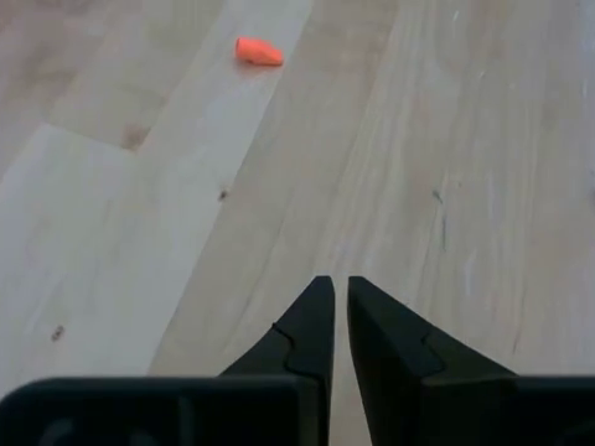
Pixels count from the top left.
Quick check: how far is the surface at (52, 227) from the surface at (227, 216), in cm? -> 7.2 centimeters
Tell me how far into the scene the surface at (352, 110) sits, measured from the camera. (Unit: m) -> 0.205 meters
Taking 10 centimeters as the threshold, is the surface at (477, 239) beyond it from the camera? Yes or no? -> Yes
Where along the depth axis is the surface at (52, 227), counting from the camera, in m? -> 0.168 meters
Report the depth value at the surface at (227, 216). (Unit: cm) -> 17.7 centimeters
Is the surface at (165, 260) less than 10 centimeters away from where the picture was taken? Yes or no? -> No
